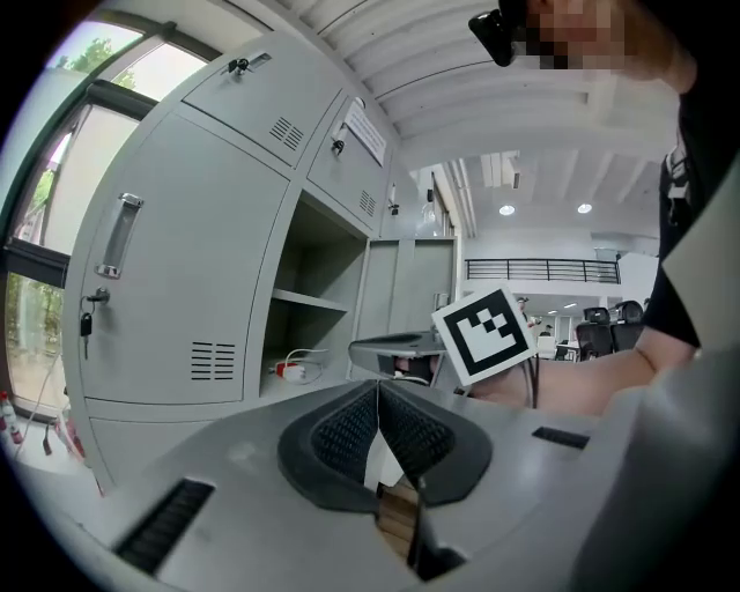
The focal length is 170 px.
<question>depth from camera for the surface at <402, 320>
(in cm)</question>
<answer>Approximately 42.8cm.</answer>
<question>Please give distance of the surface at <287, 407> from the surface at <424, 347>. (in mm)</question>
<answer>Approximately 122mm.</answer>
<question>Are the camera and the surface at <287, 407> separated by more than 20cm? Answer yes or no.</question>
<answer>No.</answer>
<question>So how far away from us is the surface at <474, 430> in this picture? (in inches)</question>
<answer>Approximately 2.0in.</answer>
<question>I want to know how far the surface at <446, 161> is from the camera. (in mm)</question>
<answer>Approximately 1348mm.</answer>
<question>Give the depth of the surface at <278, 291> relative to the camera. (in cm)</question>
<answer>Approximately 34.3cm.</answer>
